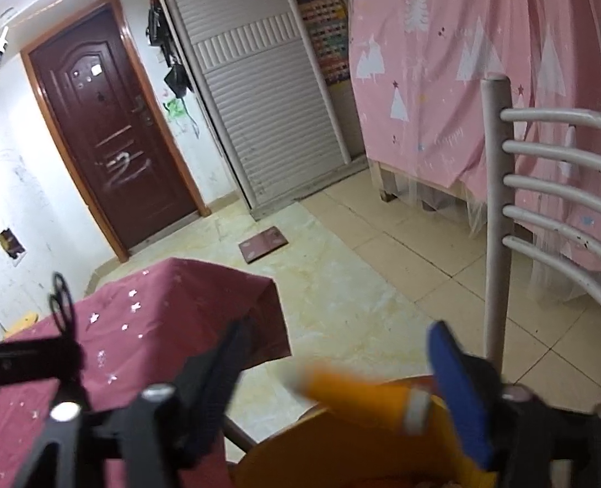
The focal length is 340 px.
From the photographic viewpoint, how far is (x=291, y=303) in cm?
145.0

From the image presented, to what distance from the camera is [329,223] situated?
6.191ft

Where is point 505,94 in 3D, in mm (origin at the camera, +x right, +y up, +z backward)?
(194, 147, -262)

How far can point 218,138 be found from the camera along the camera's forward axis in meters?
1.975

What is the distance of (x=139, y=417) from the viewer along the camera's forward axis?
0.224ft

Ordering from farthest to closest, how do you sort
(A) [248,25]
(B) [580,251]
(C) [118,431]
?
(A) [248,25] > (B) [580,251] > (C) [118,431]

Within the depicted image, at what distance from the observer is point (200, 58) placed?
1.734m

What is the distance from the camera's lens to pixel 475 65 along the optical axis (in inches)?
35.96

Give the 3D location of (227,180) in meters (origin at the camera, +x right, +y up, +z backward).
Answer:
(-0.596, 0.518, -2.699)

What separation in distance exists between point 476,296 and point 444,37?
0.948m

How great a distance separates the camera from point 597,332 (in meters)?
0.729

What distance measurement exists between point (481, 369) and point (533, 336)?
105.4 cm

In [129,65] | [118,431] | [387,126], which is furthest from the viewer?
[129,65]

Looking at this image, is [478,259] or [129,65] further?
[129,65]

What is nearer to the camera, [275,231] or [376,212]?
[376,212]

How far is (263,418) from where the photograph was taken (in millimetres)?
1007

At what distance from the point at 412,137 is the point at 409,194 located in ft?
0.932

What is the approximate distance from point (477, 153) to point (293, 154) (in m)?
1.328

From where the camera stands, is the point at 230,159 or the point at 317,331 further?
the point at 230,159

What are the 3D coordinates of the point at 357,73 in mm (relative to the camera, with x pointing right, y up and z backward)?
(265, 847, -1514)

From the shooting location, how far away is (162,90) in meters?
2.229

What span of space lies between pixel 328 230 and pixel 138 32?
2046 mm

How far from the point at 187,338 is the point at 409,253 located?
1.250 m
